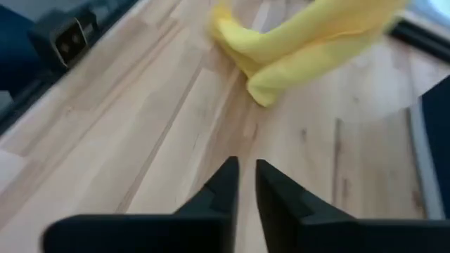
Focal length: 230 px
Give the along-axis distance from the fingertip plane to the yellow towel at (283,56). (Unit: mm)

198

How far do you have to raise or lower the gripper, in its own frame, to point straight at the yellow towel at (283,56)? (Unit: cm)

up: 3.9

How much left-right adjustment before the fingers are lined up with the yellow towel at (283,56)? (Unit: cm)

right: 5.9

